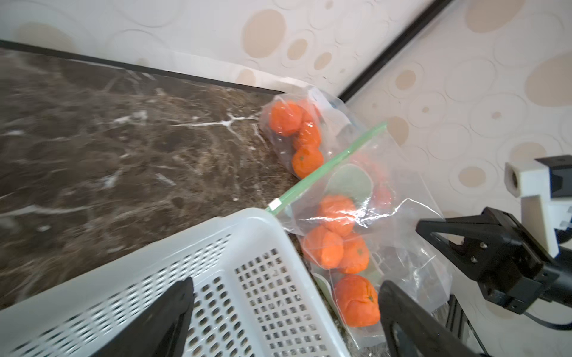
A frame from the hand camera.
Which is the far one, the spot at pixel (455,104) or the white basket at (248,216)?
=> the spot at pixel (455,104)
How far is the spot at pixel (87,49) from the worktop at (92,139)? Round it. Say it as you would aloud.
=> seventeen centimetres
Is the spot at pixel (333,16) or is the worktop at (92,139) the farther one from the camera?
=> the spot at pixel (333,16)
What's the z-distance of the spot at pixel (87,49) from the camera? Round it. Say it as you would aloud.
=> thirty-one centimetres
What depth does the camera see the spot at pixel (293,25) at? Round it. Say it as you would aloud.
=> forty-five centimetres
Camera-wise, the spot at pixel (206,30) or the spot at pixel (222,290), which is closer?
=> the spot at pixel (222,290)
